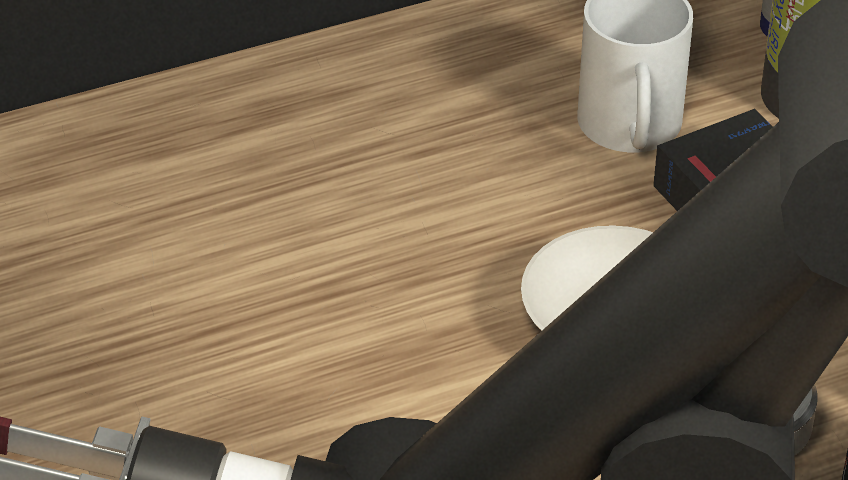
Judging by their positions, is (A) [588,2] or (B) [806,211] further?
(A) [588,2]

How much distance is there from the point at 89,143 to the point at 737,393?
0.69m

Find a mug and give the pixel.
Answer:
[634,77]

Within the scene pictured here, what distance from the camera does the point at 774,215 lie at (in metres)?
1.12

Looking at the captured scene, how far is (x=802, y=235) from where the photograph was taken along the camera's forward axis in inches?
43.19

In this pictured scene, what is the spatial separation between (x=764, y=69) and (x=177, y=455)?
638 millimetres

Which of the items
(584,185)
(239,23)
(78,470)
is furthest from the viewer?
(239,23)

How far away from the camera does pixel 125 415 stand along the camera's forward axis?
5.012 feet

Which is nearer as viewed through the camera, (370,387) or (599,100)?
(370,387)

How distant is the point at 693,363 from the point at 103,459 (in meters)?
0.38

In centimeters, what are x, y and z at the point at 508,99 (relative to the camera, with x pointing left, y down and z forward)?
(-6.4, -10.7, 176.7)

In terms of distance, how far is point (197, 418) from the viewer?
60.08 inches

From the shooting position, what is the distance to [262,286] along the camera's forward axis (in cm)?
161.7

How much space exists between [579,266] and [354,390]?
0.19m

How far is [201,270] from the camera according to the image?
64.11 inches

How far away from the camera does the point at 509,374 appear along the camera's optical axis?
124.9 centimetres

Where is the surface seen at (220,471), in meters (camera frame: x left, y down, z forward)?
(0.117, 0.133, 1.329)

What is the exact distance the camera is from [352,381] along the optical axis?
155.1 centimetres
